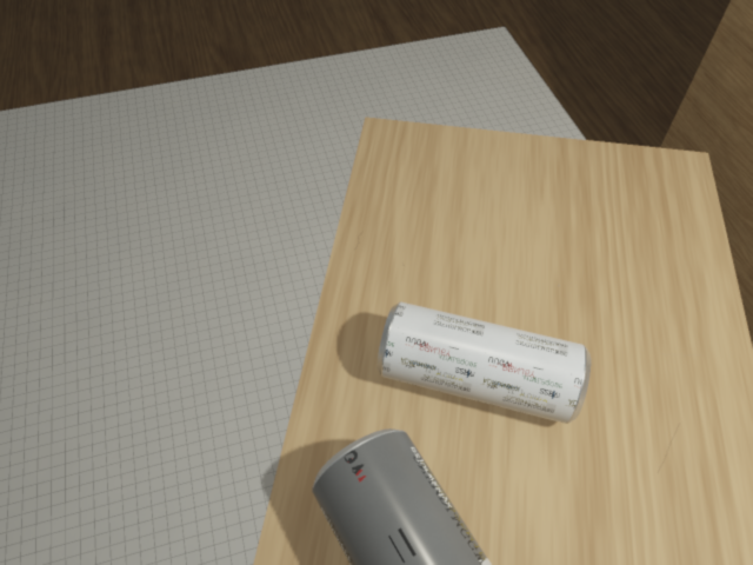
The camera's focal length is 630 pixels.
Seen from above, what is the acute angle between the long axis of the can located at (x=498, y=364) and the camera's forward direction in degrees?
approximately 75°
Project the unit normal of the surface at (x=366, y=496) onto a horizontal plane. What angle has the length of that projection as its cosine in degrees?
approximately 70°
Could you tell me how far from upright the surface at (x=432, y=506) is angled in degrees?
approximately 59°
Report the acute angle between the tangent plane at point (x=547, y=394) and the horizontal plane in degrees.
approximately 55°
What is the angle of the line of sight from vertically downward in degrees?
approximately 36°
